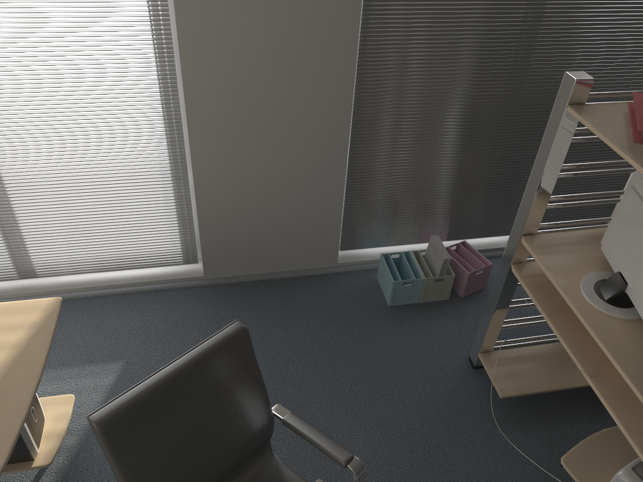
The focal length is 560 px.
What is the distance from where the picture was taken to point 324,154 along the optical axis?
2.89 meters

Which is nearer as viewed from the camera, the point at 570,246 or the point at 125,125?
the point at 570,246

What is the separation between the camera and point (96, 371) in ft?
9.01

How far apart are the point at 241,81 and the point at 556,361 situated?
2039 mm

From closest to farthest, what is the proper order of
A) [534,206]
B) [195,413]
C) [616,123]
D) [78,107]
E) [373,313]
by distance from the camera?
[195,413]
[616,123]
[534,206]
[78,107]
[373,313]

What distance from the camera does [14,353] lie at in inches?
75.1

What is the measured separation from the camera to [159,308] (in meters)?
3.09

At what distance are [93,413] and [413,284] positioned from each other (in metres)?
2.05

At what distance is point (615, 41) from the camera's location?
2884mm

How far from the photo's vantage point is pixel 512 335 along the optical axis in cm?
307

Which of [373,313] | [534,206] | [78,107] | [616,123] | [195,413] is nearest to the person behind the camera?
[195,413]

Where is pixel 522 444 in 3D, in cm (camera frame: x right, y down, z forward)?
(92, 93, 256)

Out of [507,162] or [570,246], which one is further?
[507,162]

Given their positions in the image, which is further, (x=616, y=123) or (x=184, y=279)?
(x=184, y=279)

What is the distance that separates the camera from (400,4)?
100 inches

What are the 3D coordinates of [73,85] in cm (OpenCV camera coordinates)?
(-110, -69, 248)

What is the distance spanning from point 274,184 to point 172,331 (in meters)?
0.95

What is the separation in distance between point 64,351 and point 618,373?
251 cm

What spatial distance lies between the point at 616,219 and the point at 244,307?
1.92 meters

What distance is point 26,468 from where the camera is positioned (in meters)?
2.21

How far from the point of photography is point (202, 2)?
7.56 ft

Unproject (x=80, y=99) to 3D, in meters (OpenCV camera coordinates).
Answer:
(-1.09, -0.64, 2.51)

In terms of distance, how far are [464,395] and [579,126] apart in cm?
168
